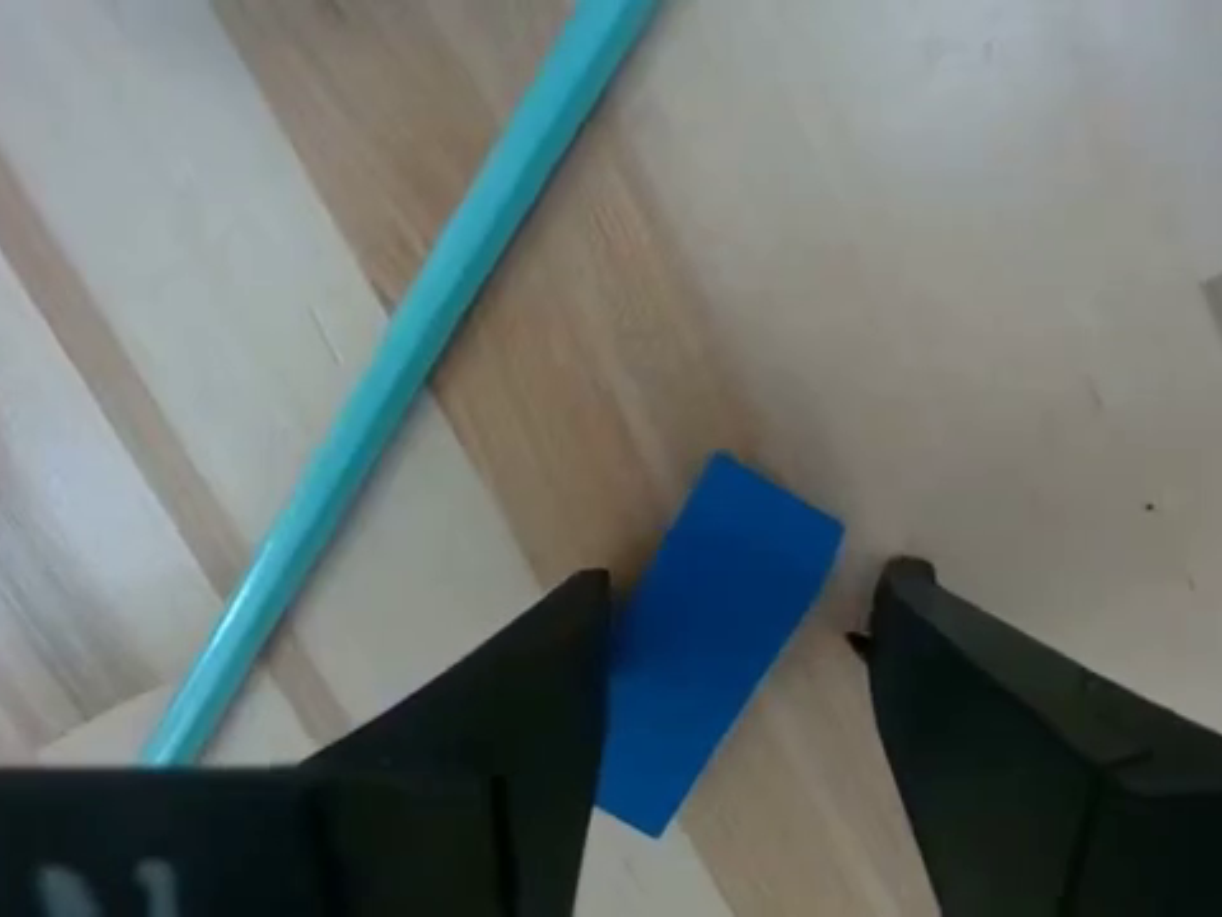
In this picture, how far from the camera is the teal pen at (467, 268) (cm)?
8.9
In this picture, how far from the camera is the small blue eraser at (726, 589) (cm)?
9.4
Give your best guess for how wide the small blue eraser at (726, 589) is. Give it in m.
0.018
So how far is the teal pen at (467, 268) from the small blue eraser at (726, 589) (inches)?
1.8
